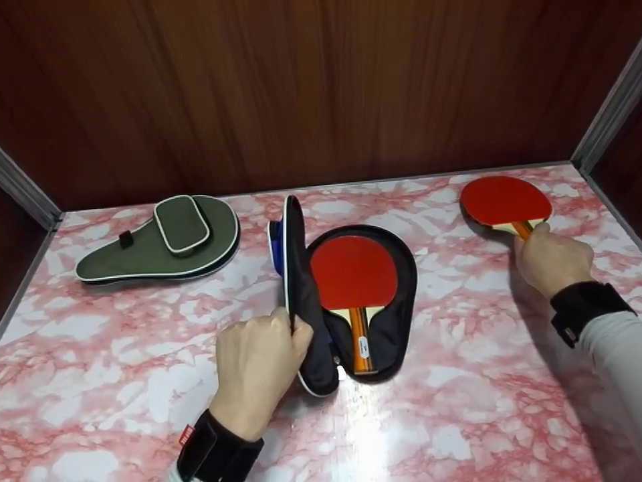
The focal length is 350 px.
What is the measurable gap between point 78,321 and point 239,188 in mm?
386

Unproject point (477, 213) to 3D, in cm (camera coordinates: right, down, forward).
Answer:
(28.8, -5.0, 64.3)

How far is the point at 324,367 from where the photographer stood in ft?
1.58

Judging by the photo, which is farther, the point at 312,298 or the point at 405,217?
the point at 405,217

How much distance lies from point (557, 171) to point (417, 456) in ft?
2.14

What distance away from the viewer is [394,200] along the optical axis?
72.7 centimetres

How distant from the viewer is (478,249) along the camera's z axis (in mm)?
633

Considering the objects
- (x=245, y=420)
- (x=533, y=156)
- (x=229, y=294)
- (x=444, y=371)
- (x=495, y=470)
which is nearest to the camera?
(x=245, y=420)

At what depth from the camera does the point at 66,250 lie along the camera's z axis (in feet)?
2.28

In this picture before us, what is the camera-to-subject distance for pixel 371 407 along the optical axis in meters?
0.48

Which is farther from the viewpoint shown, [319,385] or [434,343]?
[434,343]

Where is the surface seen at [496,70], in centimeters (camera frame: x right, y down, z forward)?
(32.0, -31.0, 63.7)

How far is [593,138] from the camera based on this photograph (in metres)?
0.74

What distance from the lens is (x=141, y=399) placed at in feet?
1.67

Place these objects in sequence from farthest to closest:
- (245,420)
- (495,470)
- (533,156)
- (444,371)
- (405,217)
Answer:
(533,156) → (405,217) → (444,371) → (495,470) → (245,420)

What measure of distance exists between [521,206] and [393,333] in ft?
1.12

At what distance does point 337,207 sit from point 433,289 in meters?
0.26

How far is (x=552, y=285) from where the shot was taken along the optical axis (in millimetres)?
458

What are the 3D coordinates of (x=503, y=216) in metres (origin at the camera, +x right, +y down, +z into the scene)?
(0.328, -0.044, 0.626)

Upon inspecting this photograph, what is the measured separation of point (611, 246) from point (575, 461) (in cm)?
38.4

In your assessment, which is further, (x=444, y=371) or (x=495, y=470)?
(x=444, y=371)

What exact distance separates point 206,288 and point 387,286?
1.035 feet

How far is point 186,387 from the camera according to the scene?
20.34 inches
